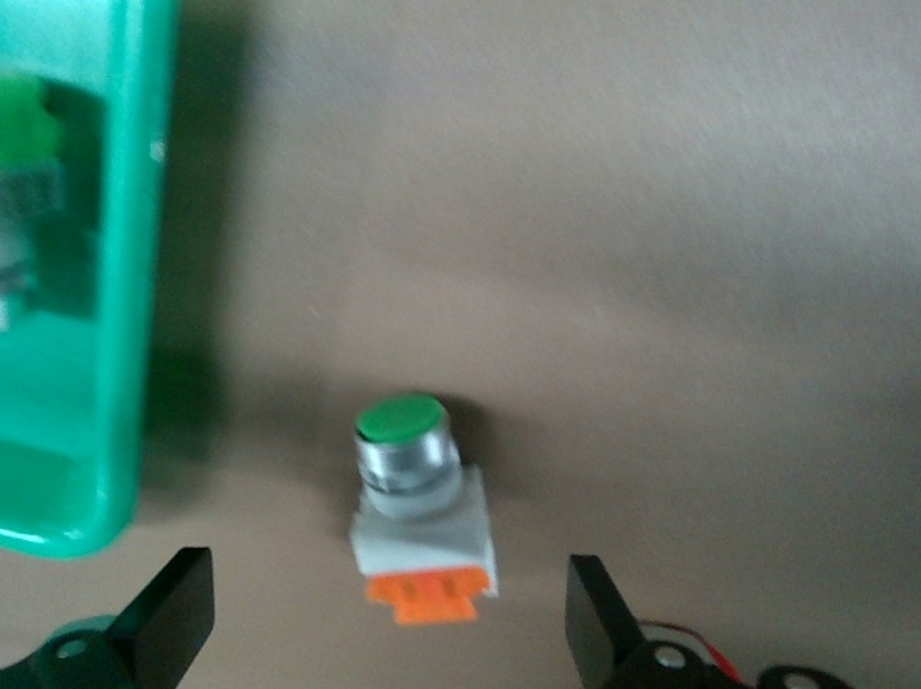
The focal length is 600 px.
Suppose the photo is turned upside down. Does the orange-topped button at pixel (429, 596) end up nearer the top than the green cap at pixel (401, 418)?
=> yes
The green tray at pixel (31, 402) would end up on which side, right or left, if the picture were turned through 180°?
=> right
